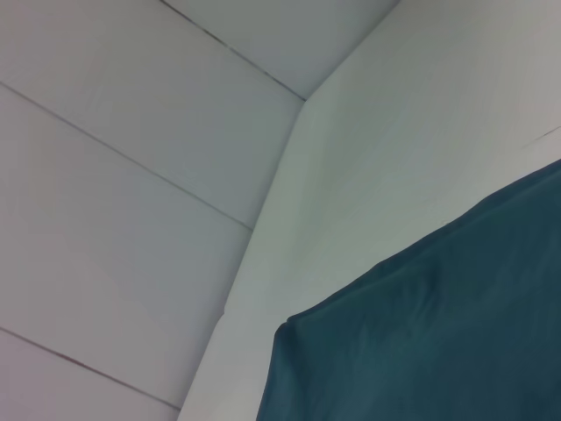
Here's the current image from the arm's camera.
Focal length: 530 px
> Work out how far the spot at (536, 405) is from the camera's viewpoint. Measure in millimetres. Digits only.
317
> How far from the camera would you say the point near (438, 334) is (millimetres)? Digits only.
433
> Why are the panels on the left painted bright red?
They aren't red; the panels on the left are light grey.
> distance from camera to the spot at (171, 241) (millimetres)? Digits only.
1051
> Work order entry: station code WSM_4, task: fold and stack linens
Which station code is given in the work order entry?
The station code is WSM_4.
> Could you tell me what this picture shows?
A piece of plain fabric in a dark teal shade lies on a smooth pale surface, with light grey panels separated by thin lines on the left.
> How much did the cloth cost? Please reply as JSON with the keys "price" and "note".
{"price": null, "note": "The photo can't show what the cloth cost."}
